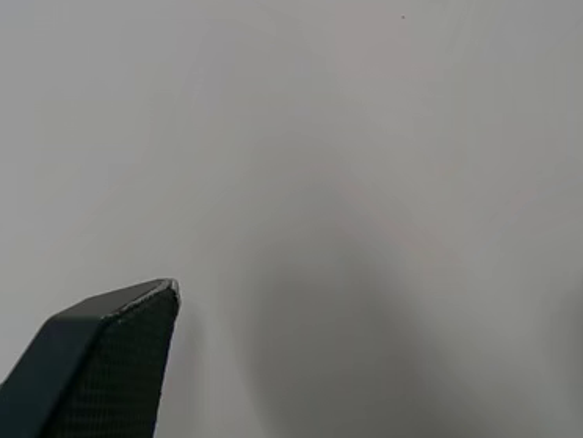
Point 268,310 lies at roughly 11.9 centimeters from the camera.
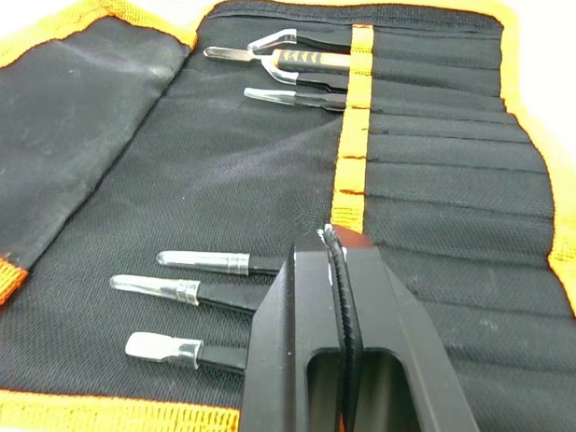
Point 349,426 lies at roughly 6.4 centimeters from the camera.
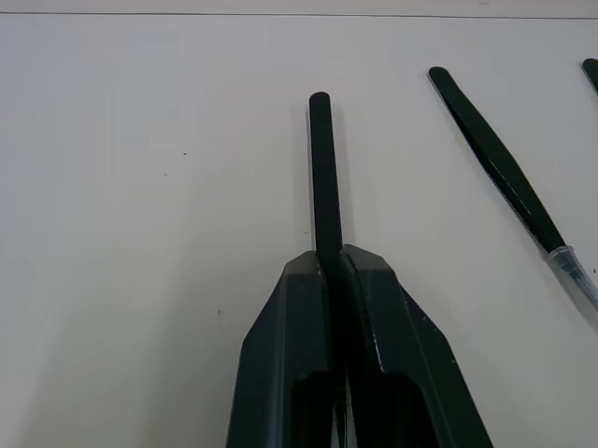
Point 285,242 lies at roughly 11.2 centimeters from the camera.
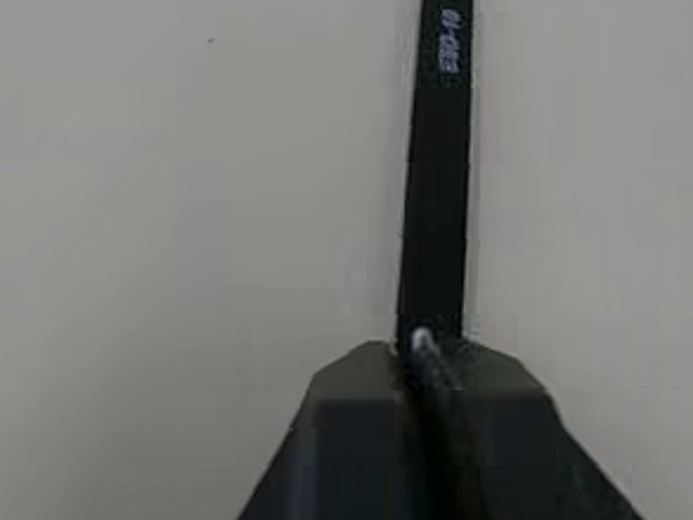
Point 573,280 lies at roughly 11.8 centimeters from the camera.
